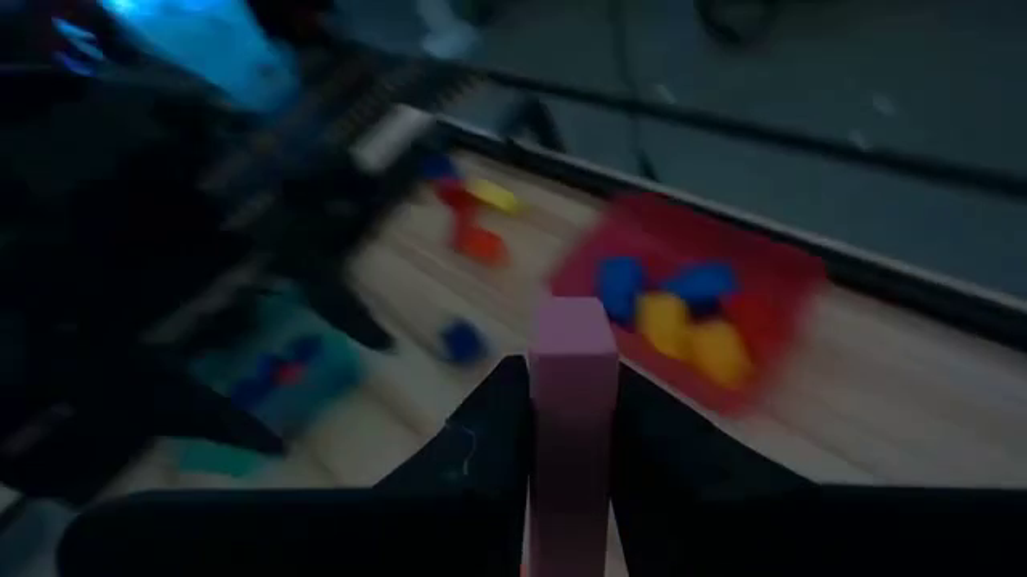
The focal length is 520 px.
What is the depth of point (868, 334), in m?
0.391
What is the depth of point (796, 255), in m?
0.380
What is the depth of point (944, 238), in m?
1.282
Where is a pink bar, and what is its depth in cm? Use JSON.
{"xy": [572, 355], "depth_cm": 8.1}
